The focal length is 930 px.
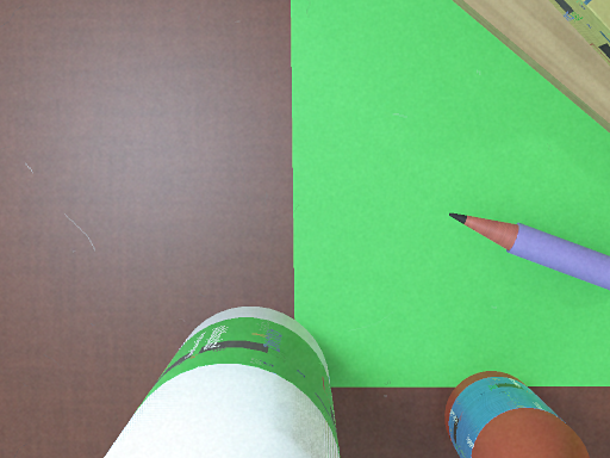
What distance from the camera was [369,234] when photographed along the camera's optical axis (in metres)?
0.515

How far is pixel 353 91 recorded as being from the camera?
0.510 m

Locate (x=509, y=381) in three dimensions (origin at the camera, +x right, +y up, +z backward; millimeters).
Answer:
(107, -80, -497)

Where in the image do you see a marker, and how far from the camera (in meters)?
(560,254), 0.499 meters

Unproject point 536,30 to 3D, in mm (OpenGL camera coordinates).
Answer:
(122, 105, -493)

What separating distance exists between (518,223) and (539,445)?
0.136m

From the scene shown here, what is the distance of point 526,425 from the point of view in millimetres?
422

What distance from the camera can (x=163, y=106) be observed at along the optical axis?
0.511m

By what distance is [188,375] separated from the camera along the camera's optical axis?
0.353 metres

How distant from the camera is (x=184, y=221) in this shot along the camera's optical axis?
20.27 inches

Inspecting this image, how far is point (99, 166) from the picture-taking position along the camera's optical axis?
51.3cm

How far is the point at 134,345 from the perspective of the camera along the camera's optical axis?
0.519 meters

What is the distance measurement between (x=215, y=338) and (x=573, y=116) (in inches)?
9.24
